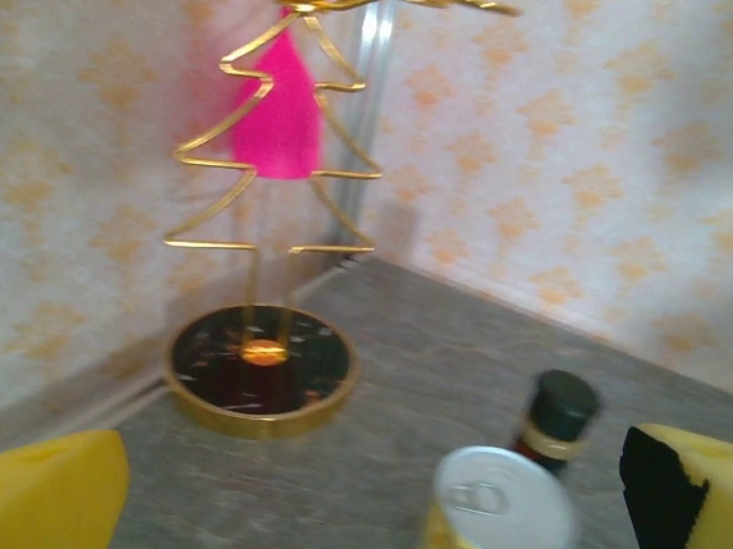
fingertips to the gold can - 20.8 cm
